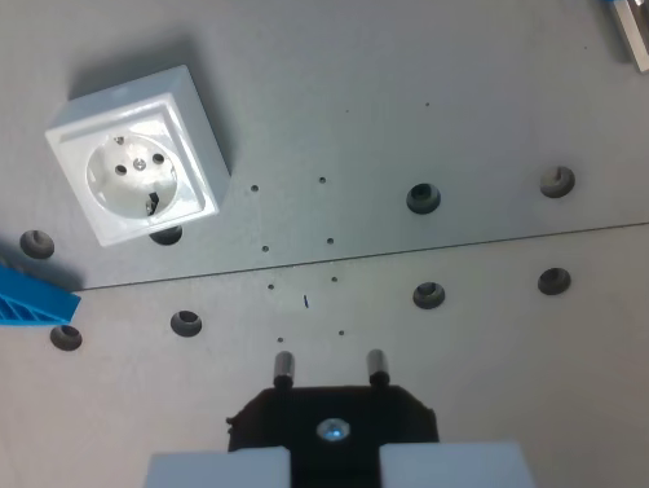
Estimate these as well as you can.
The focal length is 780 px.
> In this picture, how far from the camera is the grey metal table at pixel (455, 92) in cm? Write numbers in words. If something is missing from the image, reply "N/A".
Thirty-nine centimetres.
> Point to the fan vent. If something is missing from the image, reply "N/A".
N/A
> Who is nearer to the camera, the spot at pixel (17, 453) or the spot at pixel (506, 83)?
The spot at pixel (506, 83).
